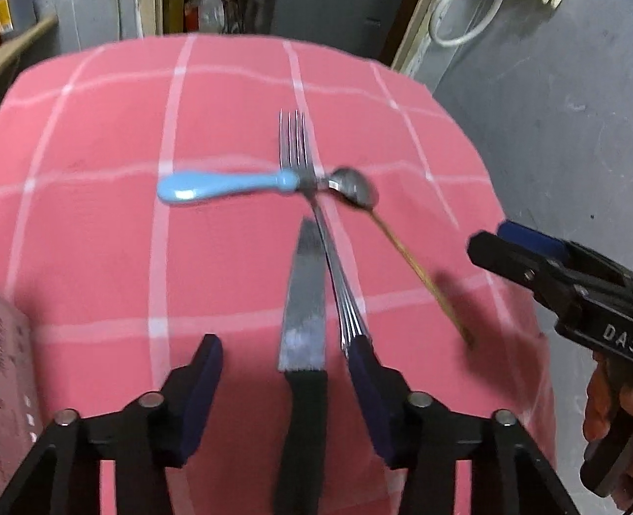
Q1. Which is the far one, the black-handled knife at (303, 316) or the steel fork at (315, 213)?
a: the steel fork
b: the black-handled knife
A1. a

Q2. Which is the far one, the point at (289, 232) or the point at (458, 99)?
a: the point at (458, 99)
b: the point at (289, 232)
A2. a

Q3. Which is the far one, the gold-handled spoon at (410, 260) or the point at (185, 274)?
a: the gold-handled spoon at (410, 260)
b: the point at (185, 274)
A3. a

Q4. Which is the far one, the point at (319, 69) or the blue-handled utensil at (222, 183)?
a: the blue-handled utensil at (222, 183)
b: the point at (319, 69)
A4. b

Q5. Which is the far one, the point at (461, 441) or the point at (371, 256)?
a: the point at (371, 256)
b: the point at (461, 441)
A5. a

